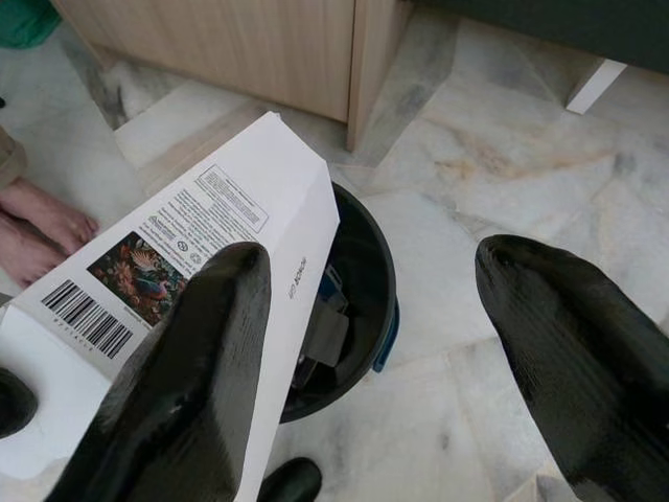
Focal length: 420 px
From the look of it, the spot at (448,182) is 772 mm from the camera.
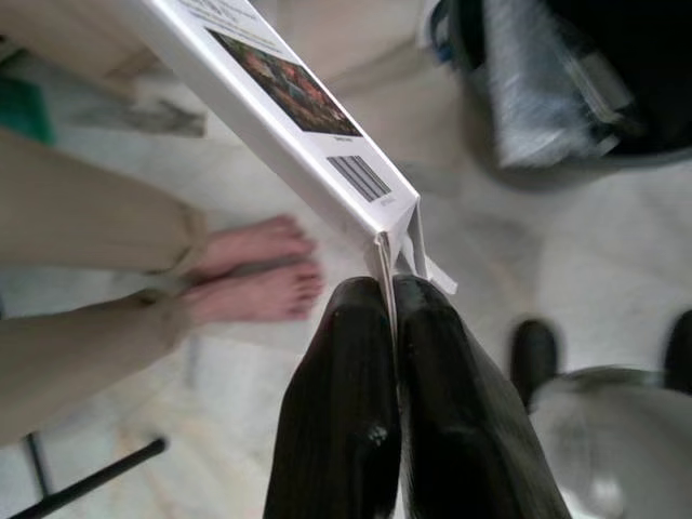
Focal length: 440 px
From the look of it, the spot at (294,148) is 88 mm from the camera.
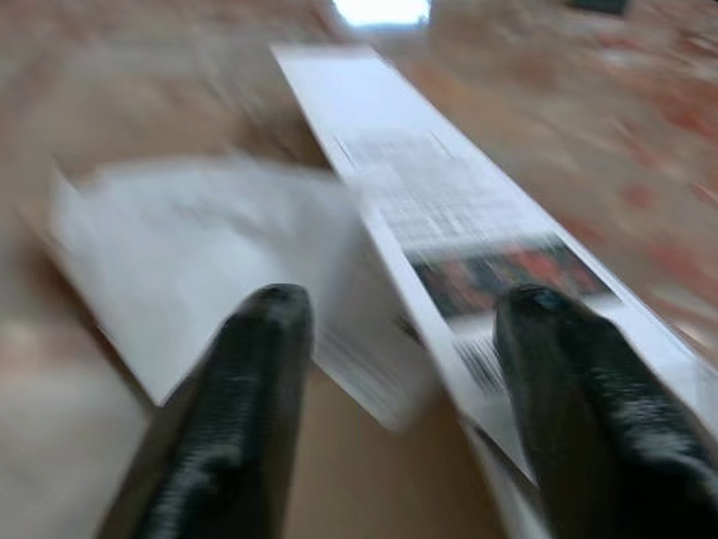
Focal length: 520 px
From the look of it, the carton at (463,198) is 176 mm from the camera.
